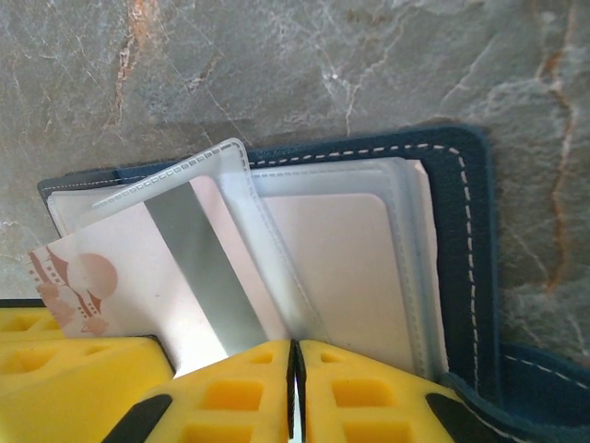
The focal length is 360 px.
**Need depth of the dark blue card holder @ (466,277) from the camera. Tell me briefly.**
It's roughly 6.5 cm from the lens.

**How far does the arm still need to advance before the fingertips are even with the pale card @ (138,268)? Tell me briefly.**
Still 1.3 cm.

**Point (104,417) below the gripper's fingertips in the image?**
Yes.

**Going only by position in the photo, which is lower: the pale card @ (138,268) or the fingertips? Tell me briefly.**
In the photo, the fingertips appear lower than the pale card @ (138,268).

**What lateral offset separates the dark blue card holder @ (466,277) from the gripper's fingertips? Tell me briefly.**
3.0 cm to the right, approximately.

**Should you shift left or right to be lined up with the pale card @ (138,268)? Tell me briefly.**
I'd say left.

